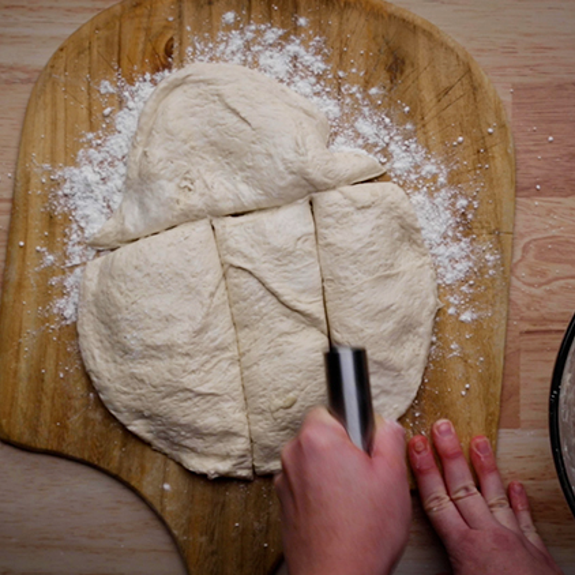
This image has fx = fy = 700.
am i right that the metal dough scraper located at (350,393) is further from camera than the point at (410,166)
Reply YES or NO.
NO.
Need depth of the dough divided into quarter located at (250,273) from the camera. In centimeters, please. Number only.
51.1
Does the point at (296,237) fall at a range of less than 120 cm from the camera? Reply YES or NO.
YES.
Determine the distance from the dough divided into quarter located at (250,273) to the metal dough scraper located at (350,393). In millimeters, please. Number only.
115
